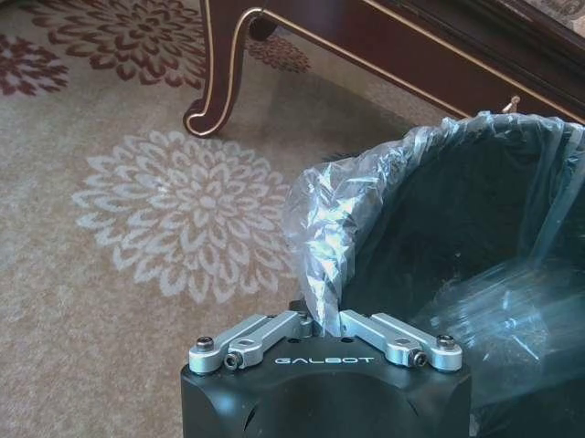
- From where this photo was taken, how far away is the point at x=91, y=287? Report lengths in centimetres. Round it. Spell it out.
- Fifty-two centimetres.
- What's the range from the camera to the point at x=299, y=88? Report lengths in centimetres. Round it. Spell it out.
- One hundred twenty-one centimetres.
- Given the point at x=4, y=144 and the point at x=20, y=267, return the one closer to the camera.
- The point at x=20, y=267.
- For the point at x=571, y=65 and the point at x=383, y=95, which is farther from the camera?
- The point at x=383, y=95.
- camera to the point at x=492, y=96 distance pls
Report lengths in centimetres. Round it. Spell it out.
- Sixty-nine centimetres.
